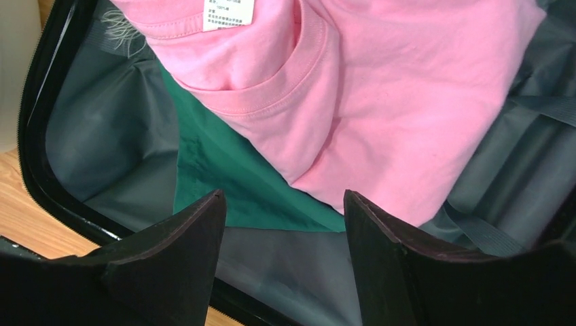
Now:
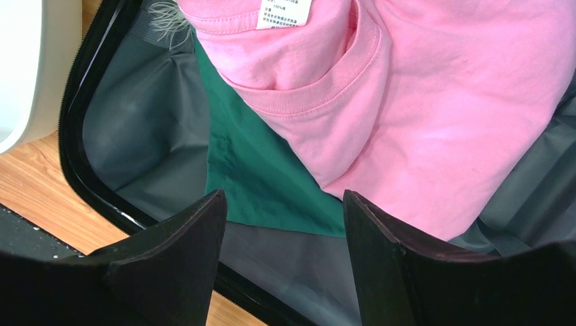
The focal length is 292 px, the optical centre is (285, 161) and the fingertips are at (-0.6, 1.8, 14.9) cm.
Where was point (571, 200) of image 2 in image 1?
[530, 178]
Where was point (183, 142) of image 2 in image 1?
[154, 148]
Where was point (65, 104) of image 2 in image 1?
[23, 117]
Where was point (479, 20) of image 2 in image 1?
[423, 7]
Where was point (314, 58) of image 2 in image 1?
[263, 55]
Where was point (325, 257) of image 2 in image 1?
[299, 253]
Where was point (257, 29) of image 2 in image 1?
[204, 31]
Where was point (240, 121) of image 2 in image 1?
[205, 124]
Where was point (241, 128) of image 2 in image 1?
[206, 131]
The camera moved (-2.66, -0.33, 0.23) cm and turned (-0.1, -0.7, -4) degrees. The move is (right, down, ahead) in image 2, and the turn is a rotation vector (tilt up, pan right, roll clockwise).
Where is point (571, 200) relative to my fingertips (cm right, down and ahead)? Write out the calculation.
Match in image 1: (530, 178)
Lens distortion: small
Corrected for the turn = (530, 178) rotated by (0.1, 0.7, 4) degrees = (534, 195)
Parallax in x = 534 - 571 = -37 px
Pixels from centre = 534 - 285 = 249 px
Depth = (focal length * move right - pixels from centre * move ahead) / parallax = (292 * (-2.66) - 249 * 0.23) / (-37) = (-776.72 - 57.27) / (-37) = -833.99 / (-37) = 22.5 cm
Right of the camera ~ 22.3 cm
Down from the camera ~ 3.1 cm
Offset = (right, down, depth) - fingertips = (22.3, 3.1, 22.5) - (-0.6, 1.8, 14.9) = (22.9, 1.3, 7.6) cm
If I closed now, would that point be between the fingertips? no
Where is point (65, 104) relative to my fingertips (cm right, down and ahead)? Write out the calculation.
Match in image 1: (23, 117)
Lens distortion: small
Corrected for the turn = (23, 117) rotated by (0.1, 0.7, 4) degrees = (33, 99)
Parallax in x = 33 - 65 = -32 px
Pixels from centre = 33 - 285 = -252 px
Depth = (focal length * move right - pixels from centre * move ahead) / parallax = (292 * (-2.66) - (-252) * 0.23) / (-32) = (-776.72 - (-57.96)) / (-32) = -718.76 / (-32) = 22.5 cm
Right of the camera ~ -17.1 cm
Down from the camera ~ -4.5 cm
Offset = (right, down, depth) - fingertips = (-17.1, -4.5, 22.5) - (-0.6, 1.8, 14.9) = (-16.5, -6.3, 7.6) cm
If I closed now, would that point be between the fingertips? no
